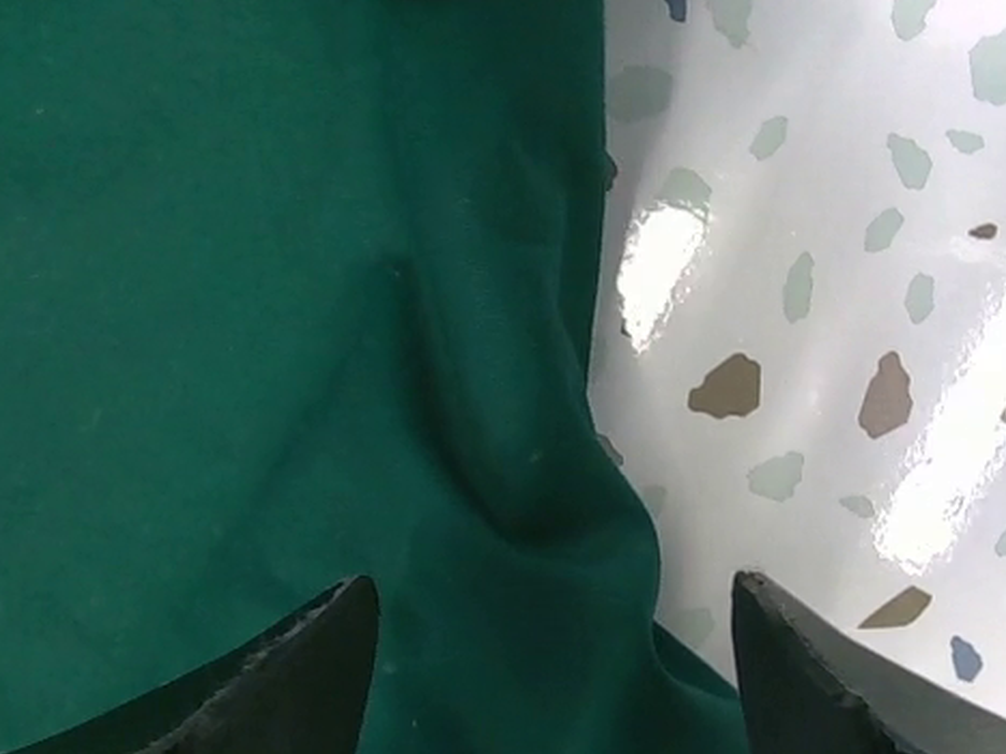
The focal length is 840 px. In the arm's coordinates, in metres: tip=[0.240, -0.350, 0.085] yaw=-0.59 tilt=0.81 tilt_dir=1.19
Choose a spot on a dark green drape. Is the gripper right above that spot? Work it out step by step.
Dark green drape: pixel (181, 312)
Going straight down, the gripper lands at: (579, 566)
Error right in the picture ≈ -0.084 m
Error up in the picture ≈ 0.050 m
Picture right, in the arm's axes = (cos(yaw), sin(yaw)) = (cos(-0.59), sin(-0.59)) = (0.831, -0.556)
Picture up, in the arm's axes = (-sin(yaw), cos(yaw)) = (0.556, 0.831)
Move = error right × picture right + error up × picture up = -0.084 × (0.831, -0.556) + 0.050 × (0.556, 0.831) = (-0.042, 0.088) m
New position = tip + move = (0.240, -0.350) + (-0.042, 0.088) = (0.198, -0.262) m
Distance to move = √((-0.042)² + 0.088²) = 0.098 m
Lined up (within 0.02 m)? 0.098 ≥ 0.02, so no
